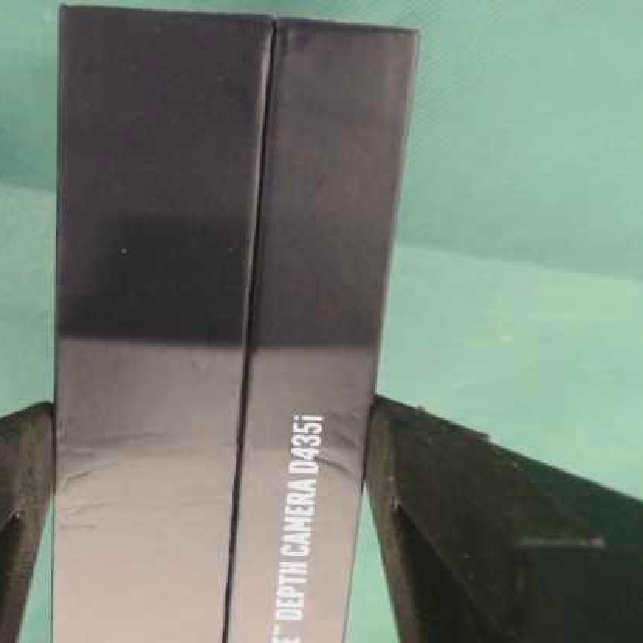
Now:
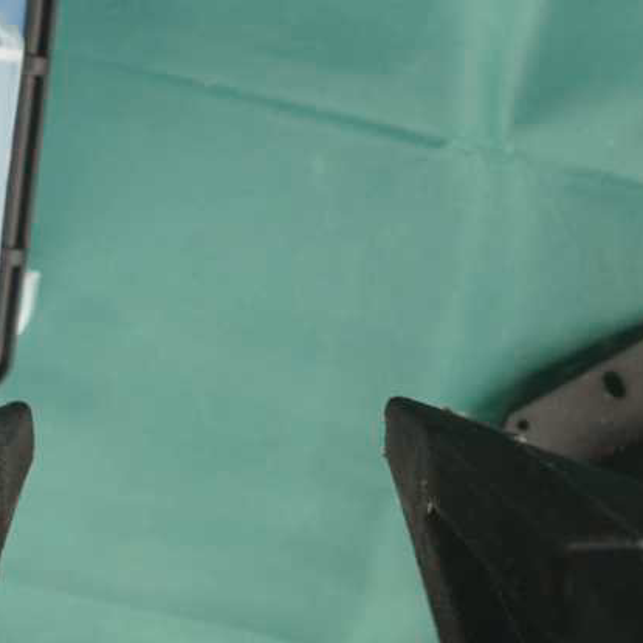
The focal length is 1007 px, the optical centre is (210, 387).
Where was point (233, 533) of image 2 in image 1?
out of view
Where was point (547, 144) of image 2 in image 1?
out of view
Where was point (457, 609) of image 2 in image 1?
on the gripper
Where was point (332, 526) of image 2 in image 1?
out of view
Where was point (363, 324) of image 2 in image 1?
out of view
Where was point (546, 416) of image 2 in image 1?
out of view
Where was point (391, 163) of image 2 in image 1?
out of view
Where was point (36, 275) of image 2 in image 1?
out of view
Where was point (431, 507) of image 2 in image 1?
on the gripper
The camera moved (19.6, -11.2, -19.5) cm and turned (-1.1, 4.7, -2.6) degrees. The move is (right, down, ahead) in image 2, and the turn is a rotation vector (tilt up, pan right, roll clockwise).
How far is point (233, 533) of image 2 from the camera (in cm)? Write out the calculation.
In image 1: out of view, so can't triangulate
Depth ≈ 45.9 cm
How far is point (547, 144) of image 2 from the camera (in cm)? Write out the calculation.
In image 1: out of view, so can't triangulate
Depth ≈ 40.0 cm
